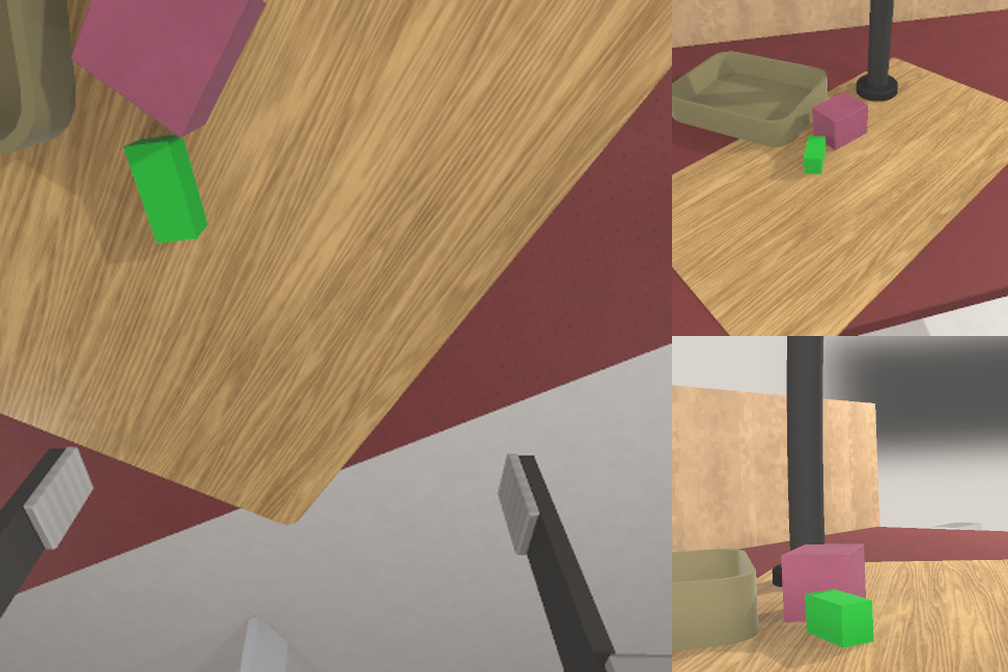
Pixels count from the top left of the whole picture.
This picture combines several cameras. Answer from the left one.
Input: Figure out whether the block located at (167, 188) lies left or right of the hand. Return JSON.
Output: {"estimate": "left"}
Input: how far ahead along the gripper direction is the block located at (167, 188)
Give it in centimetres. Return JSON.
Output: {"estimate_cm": 26.7}
